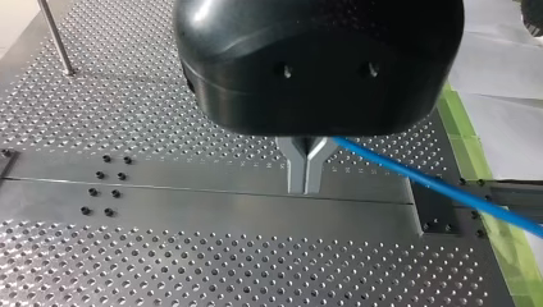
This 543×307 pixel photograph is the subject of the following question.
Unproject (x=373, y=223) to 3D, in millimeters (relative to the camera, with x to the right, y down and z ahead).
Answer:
(133, 79, 532)

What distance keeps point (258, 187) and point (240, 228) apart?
7.1 centimetres

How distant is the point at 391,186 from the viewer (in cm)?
57.6

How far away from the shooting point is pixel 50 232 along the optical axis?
48.9 cm

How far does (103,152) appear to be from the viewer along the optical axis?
1.901ft

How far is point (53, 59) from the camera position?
711 mm

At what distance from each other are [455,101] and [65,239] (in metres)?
0.664

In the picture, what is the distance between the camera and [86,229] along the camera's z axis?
0.499 metres

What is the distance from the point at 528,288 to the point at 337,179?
275mm

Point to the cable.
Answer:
(437, 186)

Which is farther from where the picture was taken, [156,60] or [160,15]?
[160,15]

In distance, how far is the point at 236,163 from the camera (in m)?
0.584

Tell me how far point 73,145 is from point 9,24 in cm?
39.4

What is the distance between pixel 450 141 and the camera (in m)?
0.644

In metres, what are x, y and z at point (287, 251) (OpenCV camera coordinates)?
(0.015, 0.109, 0.495)

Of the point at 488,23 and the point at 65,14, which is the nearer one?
the point at 65,14

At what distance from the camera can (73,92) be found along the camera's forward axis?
659mm

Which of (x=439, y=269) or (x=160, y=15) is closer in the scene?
(x=439, y=269)
